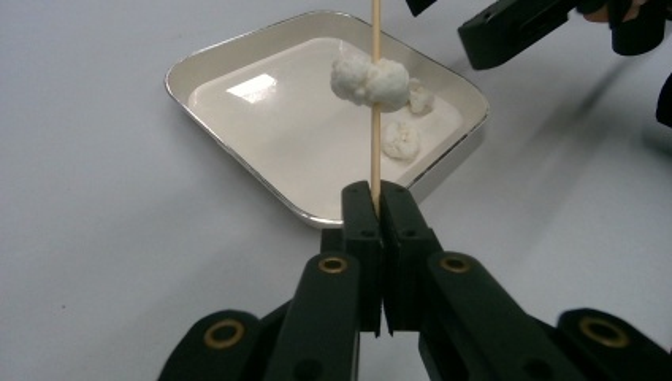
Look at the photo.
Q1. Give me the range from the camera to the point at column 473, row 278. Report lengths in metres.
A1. 0.063 m

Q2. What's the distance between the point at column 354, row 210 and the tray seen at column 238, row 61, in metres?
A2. 0.178 m

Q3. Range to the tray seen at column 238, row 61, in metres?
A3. 0.224 m

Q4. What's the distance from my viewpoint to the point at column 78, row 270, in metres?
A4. 0.136 m

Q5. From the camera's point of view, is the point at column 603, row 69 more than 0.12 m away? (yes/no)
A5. Yes

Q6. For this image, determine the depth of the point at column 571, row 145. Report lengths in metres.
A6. 0.222 m

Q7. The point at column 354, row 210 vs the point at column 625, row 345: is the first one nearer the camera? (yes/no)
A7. No

